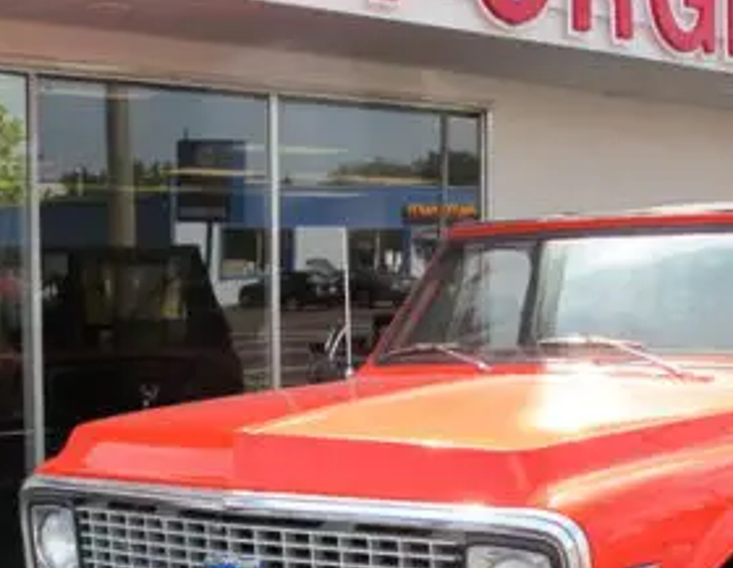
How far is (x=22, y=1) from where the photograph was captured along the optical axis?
22.1 ft

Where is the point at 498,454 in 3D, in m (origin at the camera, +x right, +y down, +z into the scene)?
(0.30, 0.39, 3.54)

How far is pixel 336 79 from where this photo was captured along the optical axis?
869 centimetres

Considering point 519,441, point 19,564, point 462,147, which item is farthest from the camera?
point 462,147

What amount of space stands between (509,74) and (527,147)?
756 mm

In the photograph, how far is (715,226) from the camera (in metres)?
5.15

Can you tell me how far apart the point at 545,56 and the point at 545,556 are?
556cm

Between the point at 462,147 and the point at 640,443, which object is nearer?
the point at 640,443

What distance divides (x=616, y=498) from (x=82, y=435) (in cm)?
167

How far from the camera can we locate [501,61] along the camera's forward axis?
8.84 meters

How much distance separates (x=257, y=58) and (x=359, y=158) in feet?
3.63

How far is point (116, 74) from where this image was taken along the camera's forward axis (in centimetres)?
771

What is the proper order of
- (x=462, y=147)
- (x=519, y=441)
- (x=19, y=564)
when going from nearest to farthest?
(x=519, y=441) < (x=19, y=564) < (x=462, y=147)

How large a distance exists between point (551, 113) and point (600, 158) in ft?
1.98

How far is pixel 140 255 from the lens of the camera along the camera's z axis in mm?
8154

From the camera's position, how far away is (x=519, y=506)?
11.3 feet

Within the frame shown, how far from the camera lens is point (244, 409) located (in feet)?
14.8

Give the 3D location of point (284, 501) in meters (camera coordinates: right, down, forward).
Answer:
(-0.20, 0.53, 3.76)

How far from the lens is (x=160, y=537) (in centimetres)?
408

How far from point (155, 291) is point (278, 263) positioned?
83 centimetres

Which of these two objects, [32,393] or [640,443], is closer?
[640,443]

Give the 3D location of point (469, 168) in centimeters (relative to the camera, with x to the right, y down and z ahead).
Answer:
(65, -72, 982)
